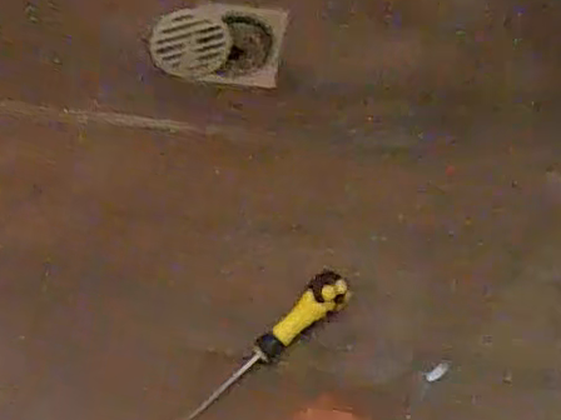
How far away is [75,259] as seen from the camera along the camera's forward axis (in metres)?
0.746

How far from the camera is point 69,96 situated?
0.764m

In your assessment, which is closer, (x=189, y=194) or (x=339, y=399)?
(x=339, y=399)

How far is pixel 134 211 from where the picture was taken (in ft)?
2.514

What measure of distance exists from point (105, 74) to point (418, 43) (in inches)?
13.79

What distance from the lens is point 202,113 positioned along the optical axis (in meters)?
0.773

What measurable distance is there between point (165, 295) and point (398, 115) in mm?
317

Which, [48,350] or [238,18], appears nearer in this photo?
[48,350]

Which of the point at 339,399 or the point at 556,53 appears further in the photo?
the point at 556,53

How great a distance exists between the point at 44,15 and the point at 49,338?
1.224 ft

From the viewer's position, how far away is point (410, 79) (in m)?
0.797

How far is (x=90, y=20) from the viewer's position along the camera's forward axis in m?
0.835

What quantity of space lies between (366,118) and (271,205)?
0.467 feet

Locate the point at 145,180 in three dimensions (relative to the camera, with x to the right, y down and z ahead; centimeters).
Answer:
(-14.5, -3.2, 76.6)

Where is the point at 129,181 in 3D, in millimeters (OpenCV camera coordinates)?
(-162, -30, 763)

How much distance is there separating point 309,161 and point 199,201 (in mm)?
127

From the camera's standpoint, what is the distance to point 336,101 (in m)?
0.796

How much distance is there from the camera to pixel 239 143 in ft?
2.556

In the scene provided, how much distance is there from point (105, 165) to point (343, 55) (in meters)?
0.293

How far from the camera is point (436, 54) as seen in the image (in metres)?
0.798

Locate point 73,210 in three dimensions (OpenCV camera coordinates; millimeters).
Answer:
(-219, 1, 750)
